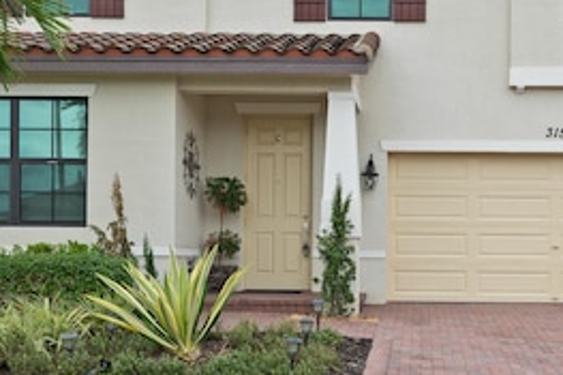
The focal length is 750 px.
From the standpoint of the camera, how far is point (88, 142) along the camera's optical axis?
37.5 feet

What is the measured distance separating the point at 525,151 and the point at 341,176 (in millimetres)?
3227

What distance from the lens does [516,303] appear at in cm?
1198

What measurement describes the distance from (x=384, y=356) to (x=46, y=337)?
3473 mm

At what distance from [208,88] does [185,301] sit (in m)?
4.28

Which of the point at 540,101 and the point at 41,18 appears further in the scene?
the point at 540,101

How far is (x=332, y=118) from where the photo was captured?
11.1 metres

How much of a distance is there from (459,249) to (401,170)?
163 centimetres

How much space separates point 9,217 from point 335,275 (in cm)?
476

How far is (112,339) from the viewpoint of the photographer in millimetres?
8156

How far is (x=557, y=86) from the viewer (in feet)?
38.2

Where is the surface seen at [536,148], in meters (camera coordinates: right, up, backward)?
(4.15, 0.63, -11.78)

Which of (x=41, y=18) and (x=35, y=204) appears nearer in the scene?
(x=41, y=18)

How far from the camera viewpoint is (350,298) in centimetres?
1084

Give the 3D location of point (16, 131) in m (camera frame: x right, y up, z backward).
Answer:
(-3.77, 0.82, -11.67)

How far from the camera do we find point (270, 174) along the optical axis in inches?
501

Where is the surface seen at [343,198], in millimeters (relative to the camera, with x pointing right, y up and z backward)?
(933, -153, -11001)

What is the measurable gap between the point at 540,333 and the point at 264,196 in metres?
5.18

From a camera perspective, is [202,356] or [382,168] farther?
[382,168]

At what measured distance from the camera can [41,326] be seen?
8.20 m

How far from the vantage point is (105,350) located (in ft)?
25.8
